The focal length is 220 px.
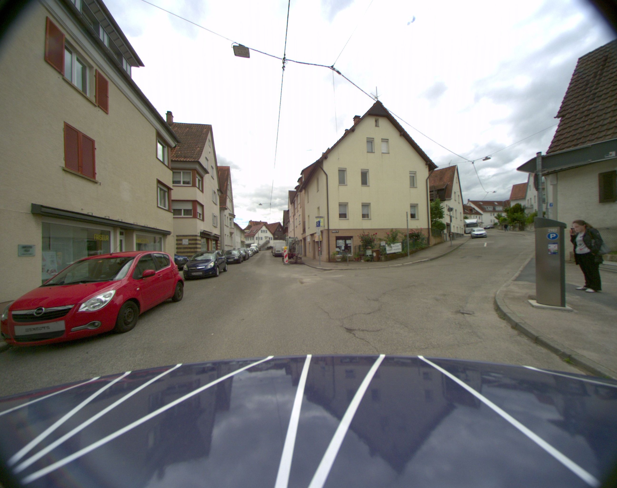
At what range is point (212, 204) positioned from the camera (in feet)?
83.9

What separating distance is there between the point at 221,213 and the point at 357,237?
2267cm

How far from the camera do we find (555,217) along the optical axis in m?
9.36

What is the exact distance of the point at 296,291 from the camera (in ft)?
25.0

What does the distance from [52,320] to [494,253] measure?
2069cm

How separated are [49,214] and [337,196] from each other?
16.3m

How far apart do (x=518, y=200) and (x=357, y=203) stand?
6184 cm

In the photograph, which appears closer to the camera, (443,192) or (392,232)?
(392,232)

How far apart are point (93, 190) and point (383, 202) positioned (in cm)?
1873

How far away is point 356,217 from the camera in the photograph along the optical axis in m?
19.0

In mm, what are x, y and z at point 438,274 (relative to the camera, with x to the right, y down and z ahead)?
(5789, 1258, 9719)

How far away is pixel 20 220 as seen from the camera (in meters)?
5.67

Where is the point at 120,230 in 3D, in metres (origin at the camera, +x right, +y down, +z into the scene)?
(-8.17, -0.68, 9.36)

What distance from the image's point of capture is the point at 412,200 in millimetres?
20097

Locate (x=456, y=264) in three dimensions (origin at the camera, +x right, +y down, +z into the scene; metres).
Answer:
(8.17, 1.02, 12.05)

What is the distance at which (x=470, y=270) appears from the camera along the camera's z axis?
9987mm

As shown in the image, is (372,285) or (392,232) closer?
(372,285)

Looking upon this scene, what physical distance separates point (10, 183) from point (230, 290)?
20.5 feet

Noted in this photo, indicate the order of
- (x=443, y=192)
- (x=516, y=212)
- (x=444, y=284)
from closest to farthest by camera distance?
1. (x=444, y=284)
2. (x=443, y=192)
3. (x=516, y=212)

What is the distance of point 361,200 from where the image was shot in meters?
19.1

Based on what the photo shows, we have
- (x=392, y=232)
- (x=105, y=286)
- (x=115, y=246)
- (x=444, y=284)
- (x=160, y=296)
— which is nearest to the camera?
(x=105, y=286)

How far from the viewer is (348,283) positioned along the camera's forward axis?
357 inches

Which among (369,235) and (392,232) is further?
(392,232)
